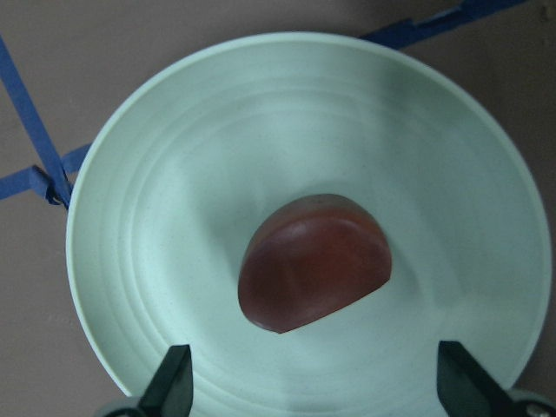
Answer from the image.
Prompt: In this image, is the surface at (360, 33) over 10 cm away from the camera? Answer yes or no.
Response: Yes.

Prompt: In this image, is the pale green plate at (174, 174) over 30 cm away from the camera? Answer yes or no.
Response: No.

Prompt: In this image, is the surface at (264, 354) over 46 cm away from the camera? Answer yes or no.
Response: No.

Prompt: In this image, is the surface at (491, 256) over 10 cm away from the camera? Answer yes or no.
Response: Yes.

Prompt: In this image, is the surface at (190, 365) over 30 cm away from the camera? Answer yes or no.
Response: No.

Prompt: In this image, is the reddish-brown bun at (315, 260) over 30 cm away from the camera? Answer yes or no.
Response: No.

